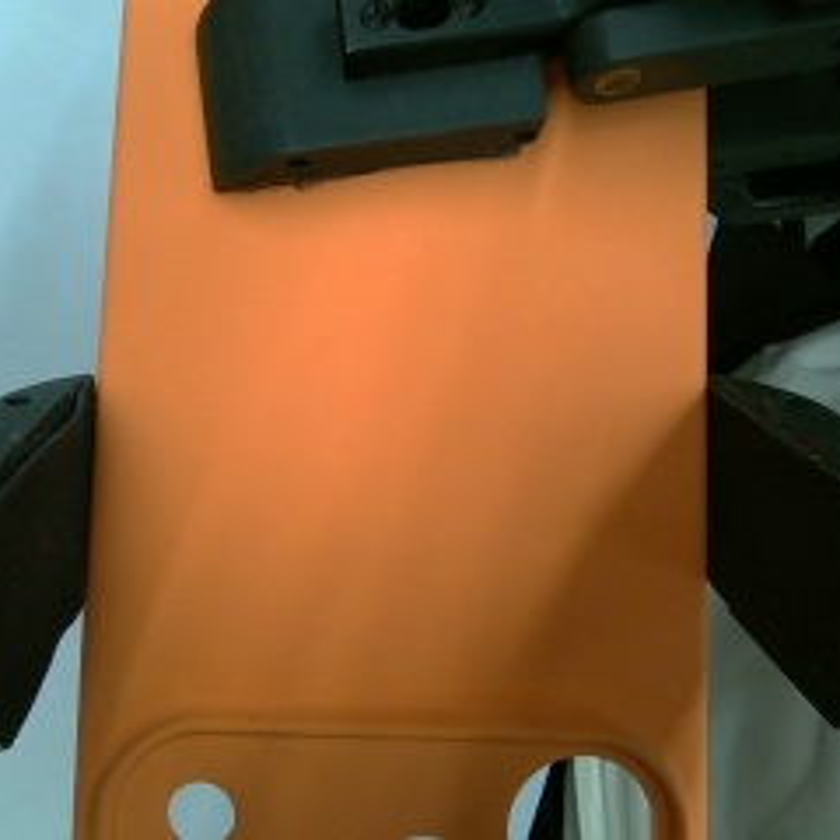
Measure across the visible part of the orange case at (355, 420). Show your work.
Actual size ~ 6.7 cm
Edge pixels: (103, 420), (701, 420)
Size in the image = 701 - 103 = 598 px
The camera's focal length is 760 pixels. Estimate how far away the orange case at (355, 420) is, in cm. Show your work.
Depth = focal length * actual size / size in the image = 760 * 6.7 / 598 = 8.5 cm
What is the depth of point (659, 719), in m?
0.082
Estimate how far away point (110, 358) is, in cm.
8.6
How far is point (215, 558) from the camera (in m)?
0.083
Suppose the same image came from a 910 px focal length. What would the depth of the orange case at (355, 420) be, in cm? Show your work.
Depth = focal length * actual size / size in the image = 910 * 6.7 / 598 = 10.2 cm
